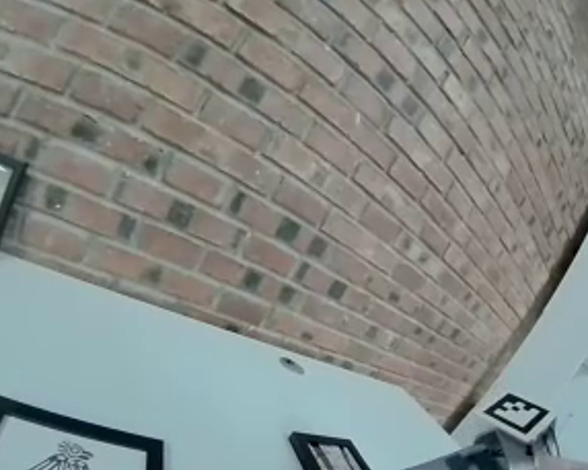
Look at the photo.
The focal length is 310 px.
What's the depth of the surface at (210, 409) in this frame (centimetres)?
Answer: 30.8 centimetres
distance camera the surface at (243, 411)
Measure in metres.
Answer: 0.338 metres
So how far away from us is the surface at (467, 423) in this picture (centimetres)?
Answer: 100.3 centimetres
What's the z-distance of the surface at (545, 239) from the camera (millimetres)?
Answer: 987 millimetres
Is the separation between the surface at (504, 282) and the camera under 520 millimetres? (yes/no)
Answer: no
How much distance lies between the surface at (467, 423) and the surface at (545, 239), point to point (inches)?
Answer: 30.6 inches
